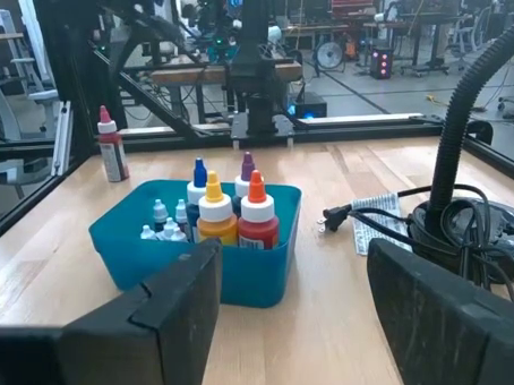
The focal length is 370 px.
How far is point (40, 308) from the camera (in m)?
0.337
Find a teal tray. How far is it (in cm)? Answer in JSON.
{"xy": [255, 270], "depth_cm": 30.0}
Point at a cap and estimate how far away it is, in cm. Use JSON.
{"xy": [215, 203], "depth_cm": 29.6}
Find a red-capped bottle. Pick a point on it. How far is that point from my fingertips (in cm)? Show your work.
Where the fingertips would meet: at (297, 267), depth ≈ 10.9 cm
Red-capped bottle: at (257, 225), depth ≈ 29.8 cm
Ahead = object depth - fingertip depth = 29.8 - 10.9 = 18.9 cm
Right of the fingertips ≈ -1.4 cm
Down from the fingertips ≈ -0.2 cm
Total distance = √(ahead² + right² + down²) = √(18.9² + (-1.4)² + (-0.2)²) = 19.0 cm
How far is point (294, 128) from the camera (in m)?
0.765
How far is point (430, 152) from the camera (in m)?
0.661
